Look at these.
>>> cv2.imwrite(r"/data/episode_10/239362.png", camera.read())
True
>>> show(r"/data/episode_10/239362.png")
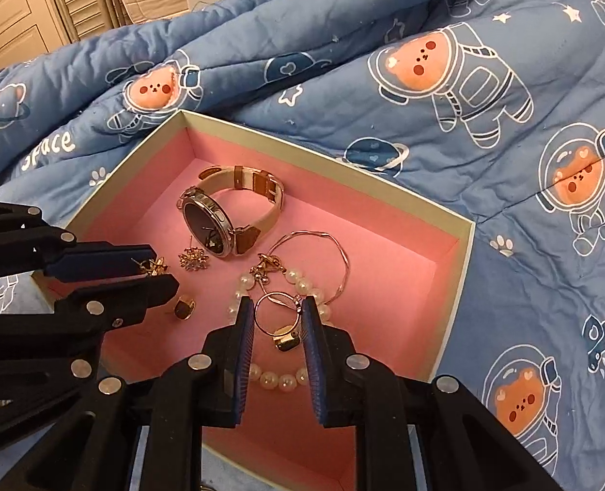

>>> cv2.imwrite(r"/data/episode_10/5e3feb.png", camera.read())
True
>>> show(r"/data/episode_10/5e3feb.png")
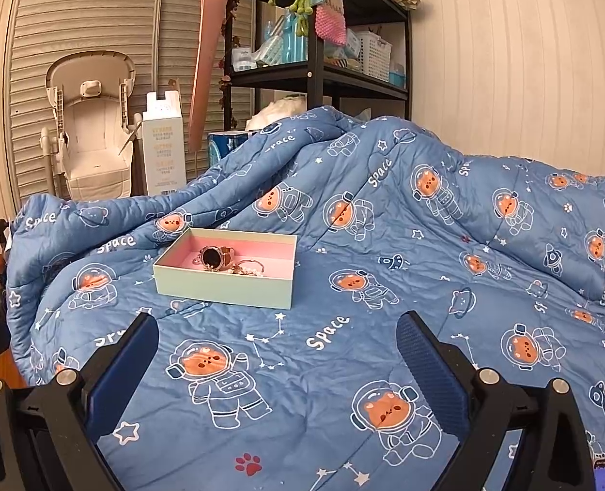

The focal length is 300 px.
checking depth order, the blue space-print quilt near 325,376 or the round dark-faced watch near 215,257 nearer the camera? the blue space-print quilt
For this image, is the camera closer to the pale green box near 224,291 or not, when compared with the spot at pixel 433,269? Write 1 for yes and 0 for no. 1
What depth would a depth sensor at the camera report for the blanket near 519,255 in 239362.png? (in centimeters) roughly 18.0 cm
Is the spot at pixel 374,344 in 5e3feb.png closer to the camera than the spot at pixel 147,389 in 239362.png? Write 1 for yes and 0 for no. 0
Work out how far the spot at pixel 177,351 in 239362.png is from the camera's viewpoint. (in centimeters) roughly 15.0 cm
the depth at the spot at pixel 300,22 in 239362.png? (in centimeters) roughly 16.4 cm
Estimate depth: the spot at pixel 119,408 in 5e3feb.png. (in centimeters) roughly 6.8 cm
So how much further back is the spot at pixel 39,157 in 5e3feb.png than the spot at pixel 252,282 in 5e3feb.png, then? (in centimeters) roughly 61.5 cm
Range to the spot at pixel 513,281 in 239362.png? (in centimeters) roughly 17.4 cm
